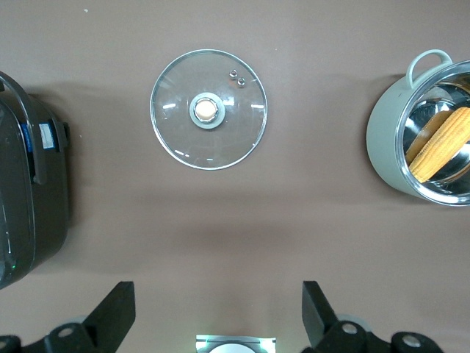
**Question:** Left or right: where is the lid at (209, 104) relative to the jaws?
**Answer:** left

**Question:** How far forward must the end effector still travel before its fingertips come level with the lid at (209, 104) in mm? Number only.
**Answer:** 383

